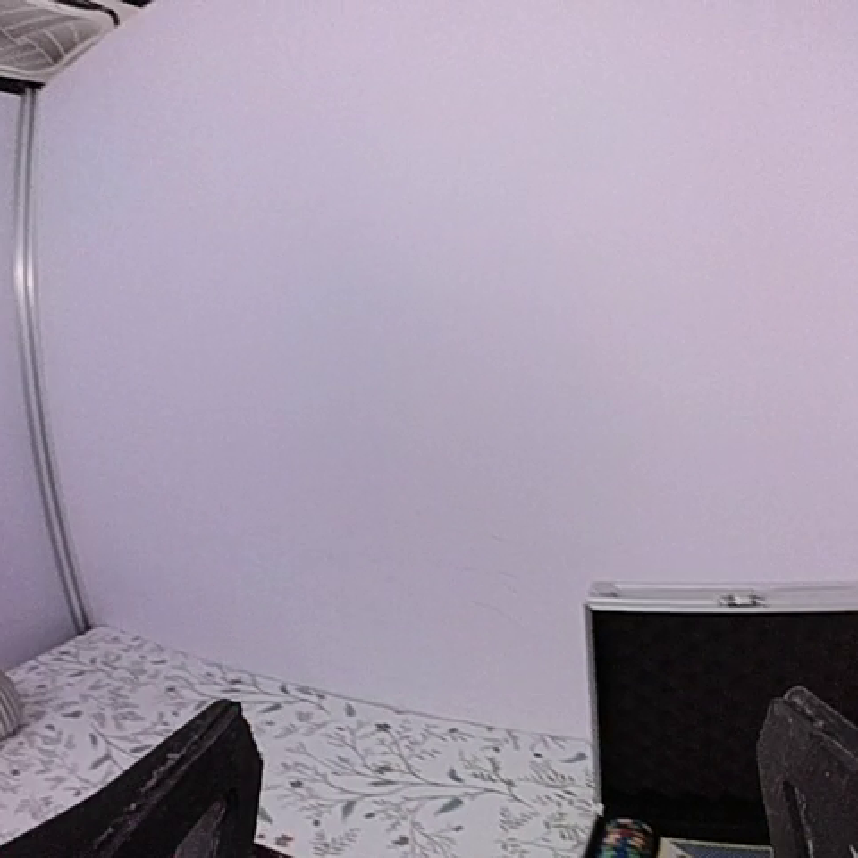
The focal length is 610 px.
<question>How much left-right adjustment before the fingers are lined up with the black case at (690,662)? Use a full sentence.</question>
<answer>To be in line with the black case at (690,662), the fingertips should slide 0.126 metres right.</answer>
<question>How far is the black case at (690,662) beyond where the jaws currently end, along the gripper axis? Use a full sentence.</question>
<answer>Along the gripper's pointing direction, the black case at (690,662) lies ahead of the fingertips by 0.209 metres.</answer>
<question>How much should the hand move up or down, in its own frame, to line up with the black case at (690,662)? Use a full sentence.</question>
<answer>For the arm to point straight at the black case at (690,662), its up/down shift in the gripper's own frame is 0.215 metres down.</answer>
